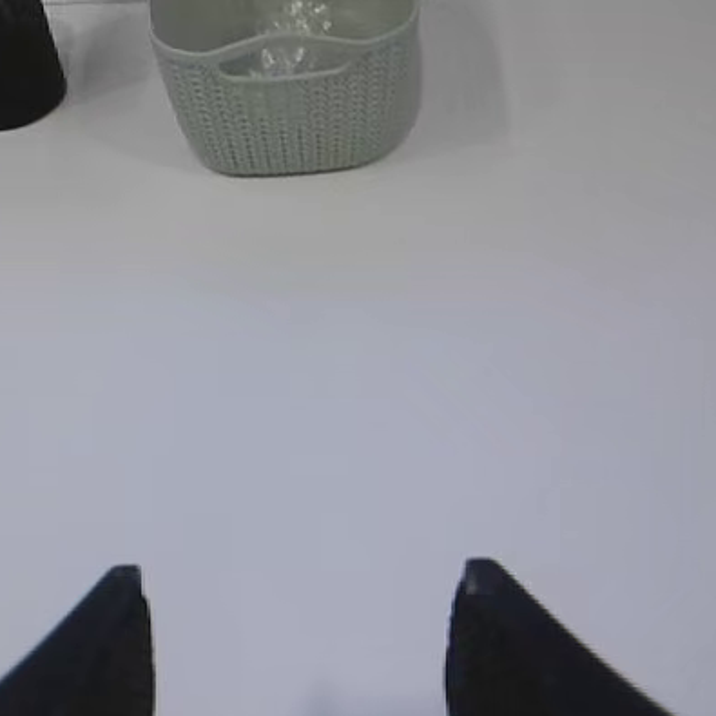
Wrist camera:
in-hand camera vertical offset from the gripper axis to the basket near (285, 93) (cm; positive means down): -2.6
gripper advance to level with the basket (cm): 40.7
